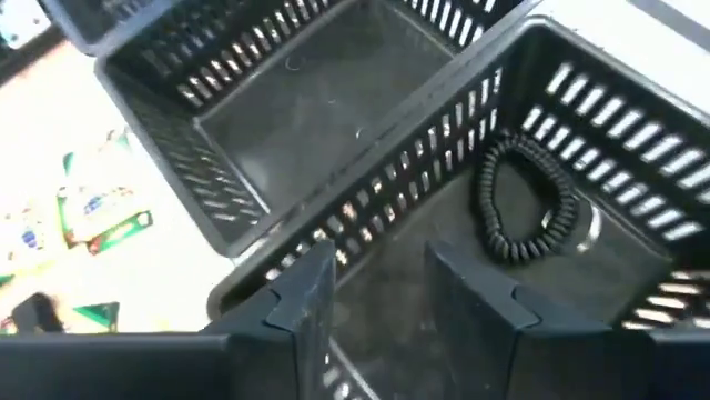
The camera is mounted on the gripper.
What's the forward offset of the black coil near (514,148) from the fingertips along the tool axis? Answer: ~7.3 inches
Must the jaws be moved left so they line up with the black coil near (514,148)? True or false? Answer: false
